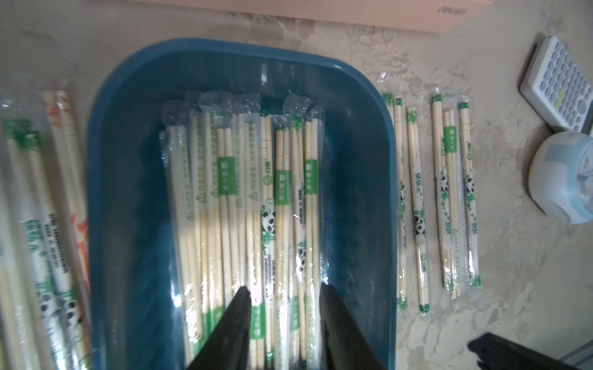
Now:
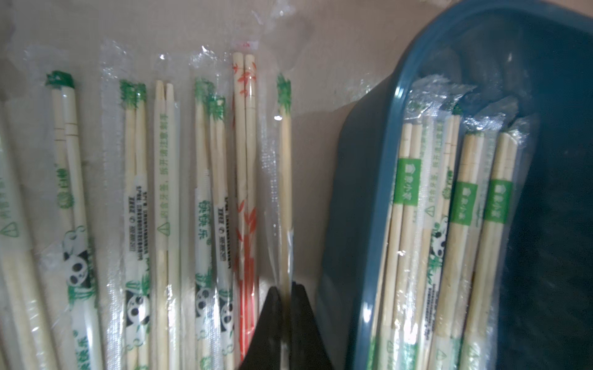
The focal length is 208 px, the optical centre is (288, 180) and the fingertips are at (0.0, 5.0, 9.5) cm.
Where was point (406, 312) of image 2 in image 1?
[240, 280]
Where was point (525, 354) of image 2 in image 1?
[347, 294]
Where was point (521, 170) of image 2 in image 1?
[325, 148]
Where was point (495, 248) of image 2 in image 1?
[314, 215]
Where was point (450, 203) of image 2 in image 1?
[273, 187]
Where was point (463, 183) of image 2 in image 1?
[279, 171]
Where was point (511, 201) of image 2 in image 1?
[318, 175]
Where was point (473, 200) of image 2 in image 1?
[290, 182]
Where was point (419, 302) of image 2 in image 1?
[258, 270]
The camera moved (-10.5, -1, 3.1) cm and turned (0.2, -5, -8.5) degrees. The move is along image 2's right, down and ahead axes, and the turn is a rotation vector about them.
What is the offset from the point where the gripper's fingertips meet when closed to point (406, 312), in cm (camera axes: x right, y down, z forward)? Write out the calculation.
In image 1: (240, 280)
Lens distortion: small
Corrected for the turn = (240, 280) rotated by (-0.2, 5, 8.5) degrees = (245, 272)
Parallax in x = 245 − 406 = -161 px
Pixels from centre = 245 − 288 = -43 px
Depth = (focal length × move right − pixels from centre × move ahead) ÷ parallax = (208 × (-10.5) − (-43) × 3.1) ÷ (-161) = (-2184 − (-133.3)) ÷ (-161) = -2050.7 ÷ (-161) = 12.7 cm
Right of the camera ≈ 7.2 cm
Down from the camera ≈ 7.6 cm
Offset = (right, down, depth) − fingertips = (7.2, 7.6, 12.7) − (0.0, 5.0, 9.5) = (7.2, 2.6, 3.2) cm
If I closed now, would that point be between the fingertips? no
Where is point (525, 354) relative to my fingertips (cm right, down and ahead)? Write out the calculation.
In image 1: (347, 294)
Lens distortion: small
Corrected for the turn = (347, 294) rotated by (-0.2, 5, 8.5) degrees = (349, 307)
Parallax in x = 349 − 525 = -176 px
Pixels from centre = 349 − 288 = 61 px
Depth = (focal length × move right − pixels from centre × move ahead) ÷ parallax = (208 × (-10.5) − 61 × 3.1) ÷ (-176) = (-2184 − 189.1) ÷ (-176) = -2373.1 ÷ (-176) = 13.5 cm
Right of the camera ≈ 15.4 cm
Down from the camera ≈ 10.6 cm
Offset = (right, down, depth) − fingertips = (15.4, 10.6, 13.5) − (0.0, 5.0, 9.5) = (15.4, 5.6, 4.0) cm
If I closed now, would that point be between the fingertips? no
